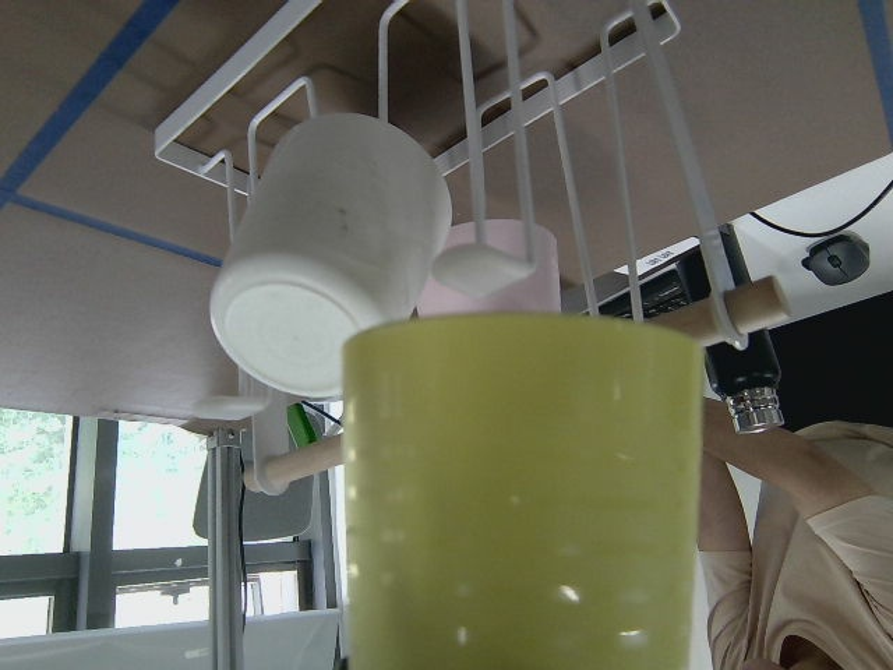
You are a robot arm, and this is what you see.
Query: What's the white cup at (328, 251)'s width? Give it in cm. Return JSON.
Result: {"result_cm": 6.2}
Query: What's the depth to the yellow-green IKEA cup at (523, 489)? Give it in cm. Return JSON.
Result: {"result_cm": 10.9}
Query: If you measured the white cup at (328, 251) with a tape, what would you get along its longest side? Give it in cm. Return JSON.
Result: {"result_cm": 10.3}
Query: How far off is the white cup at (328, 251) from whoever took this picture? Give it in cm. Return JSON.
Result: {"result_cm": 18.4}
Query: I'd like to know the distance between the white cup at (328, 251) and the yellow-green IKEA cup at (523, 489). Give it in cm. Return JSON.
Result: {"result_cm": 10.2}
